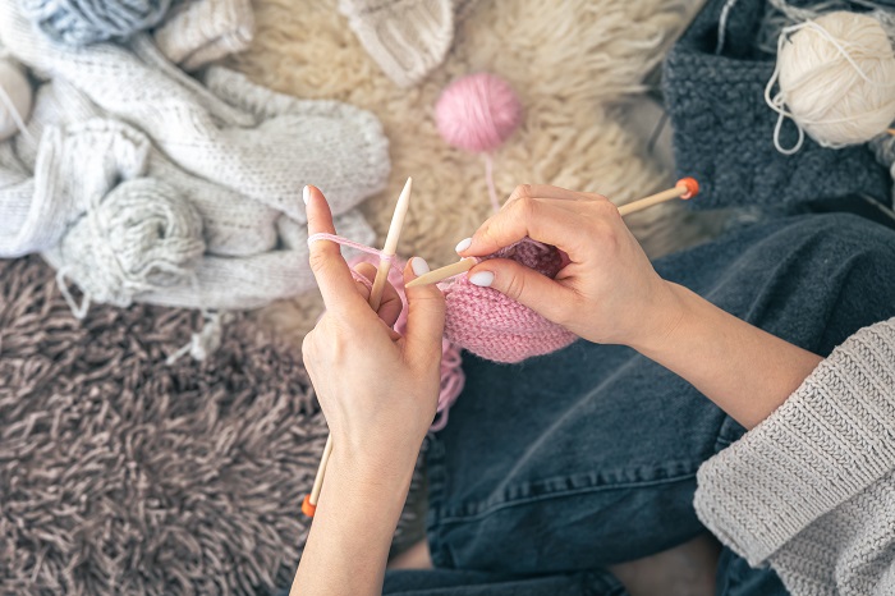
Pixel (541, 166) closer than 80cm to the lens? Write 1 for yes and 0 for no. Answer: 0
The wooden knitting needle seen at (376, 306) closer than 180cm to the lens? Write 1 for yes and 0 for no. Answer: 1
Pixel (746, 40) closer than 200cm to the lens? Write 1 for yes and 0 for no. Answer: 1
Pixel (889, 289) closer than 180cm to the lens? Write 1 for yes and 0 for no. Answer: 1
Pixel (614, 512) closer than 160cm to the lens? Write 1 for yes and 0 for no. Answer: 1
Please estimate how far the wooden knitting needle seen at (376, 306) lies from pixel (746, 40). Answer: The vector from the wooden knitting needle seen at (376, 306) to pixel (746, 40) has a length of 45.2cm.
